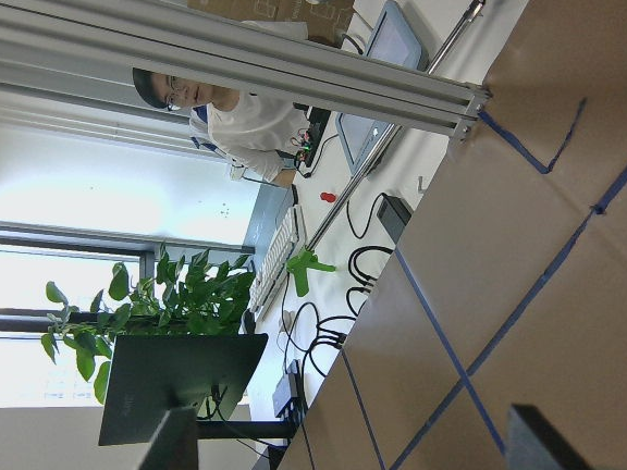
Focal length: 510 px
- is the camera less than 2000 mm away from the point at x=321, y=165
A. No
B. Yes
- B
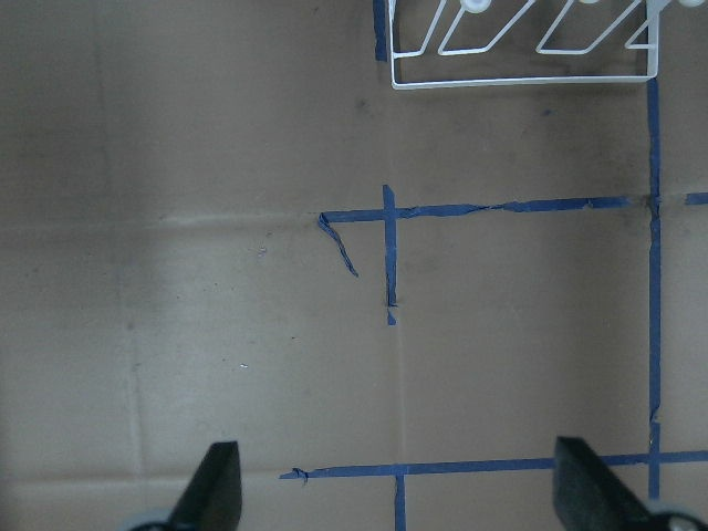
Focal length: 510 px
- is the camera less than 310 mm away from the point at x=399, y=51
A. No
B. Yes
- A
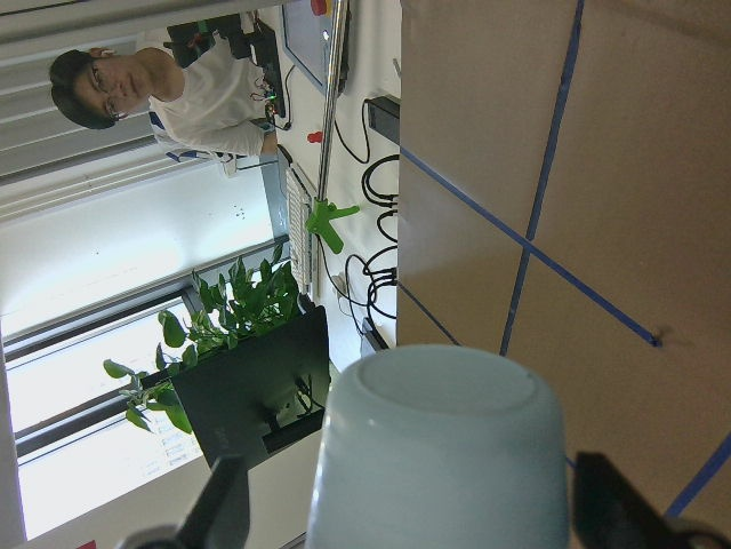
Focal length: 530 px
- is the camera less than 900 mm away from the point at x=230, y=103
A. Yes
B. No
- B
